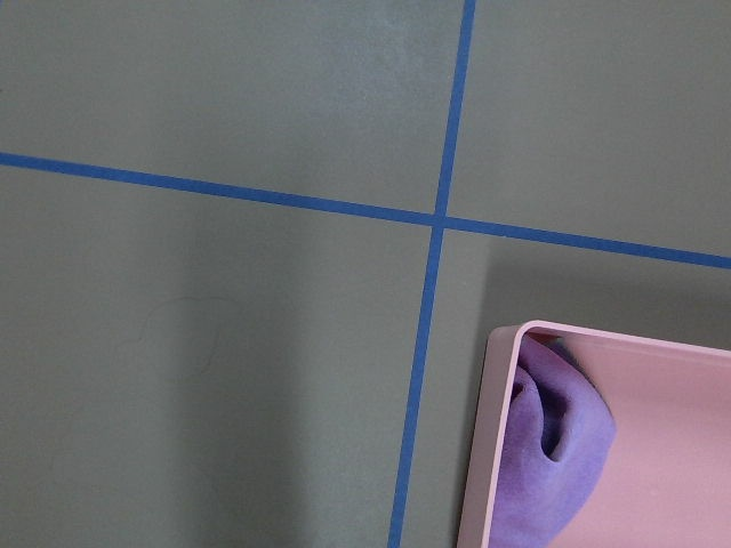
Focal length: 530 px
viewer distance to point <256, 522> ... 0.426 meters
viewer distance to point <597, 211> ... 0.446 meters
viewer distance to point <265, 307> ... 0.434 meters
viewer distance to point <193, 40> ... 0.443 meters
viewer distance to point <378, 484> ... 0.430 meters
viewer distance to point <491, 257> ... 0.441 meters
